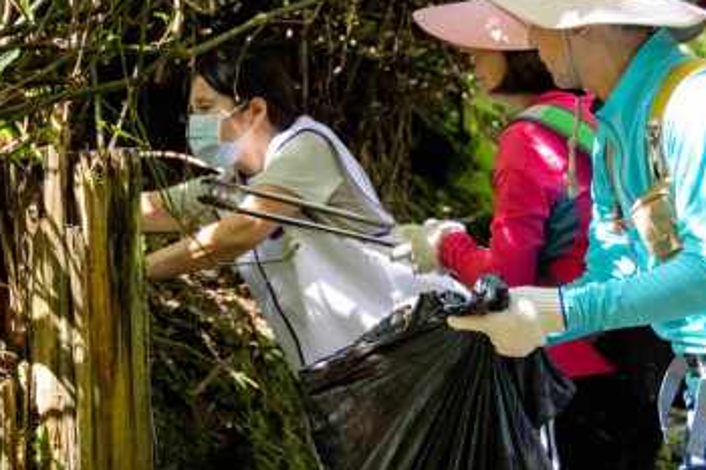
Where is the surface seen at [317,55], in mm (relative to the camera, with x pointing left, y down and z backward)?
(115, -572, -5074)

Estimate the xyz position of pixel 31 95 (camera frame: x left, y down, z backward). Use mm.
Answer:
(725, -314, -3534)

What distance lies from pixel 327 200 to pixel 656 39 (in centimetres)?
96

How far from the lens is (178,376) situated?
13.5ft

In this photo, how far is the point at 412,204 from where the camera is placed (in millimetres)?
6043

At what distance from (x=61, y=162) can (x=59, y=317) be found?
1.04 ft

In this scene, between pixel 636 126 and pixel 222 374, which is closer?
pixel 636 126

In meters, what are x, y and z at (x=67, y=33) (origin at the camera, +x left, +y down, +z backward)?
(0.62, -0.44, -3.43)

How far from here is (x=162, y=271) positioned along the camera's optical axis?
3637 mm

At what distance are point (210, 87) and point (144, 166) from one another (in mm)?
686

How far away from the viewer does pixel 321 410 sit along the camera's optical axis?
3.35 meters

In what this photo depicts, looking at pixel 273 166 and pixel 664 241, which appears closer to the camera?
pixel 664 241

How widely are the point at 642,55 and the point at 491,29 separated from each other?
669 mm

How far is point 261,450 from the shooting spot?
4245 millimetres

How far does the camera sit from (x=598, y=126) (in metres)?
2.92

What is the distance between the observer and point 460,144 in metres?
6.79

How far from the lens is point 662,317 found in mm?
2661

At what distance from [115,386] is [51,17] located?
0.81 meters

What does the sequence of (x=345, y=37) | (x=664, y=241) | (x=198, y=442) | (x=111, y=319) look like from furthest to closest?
(x=345, y=37) > (x=198, y=442) > (x=111, y=319) > (x=664, y=241)

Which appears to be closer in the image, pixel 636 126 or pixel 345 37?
pixel 636 126

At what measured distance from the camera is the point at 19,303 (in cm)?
324

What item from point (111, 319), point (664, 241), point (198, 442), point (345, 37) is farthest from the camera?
point (345, 37)

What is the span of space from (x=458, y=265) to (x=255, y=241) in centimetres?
49
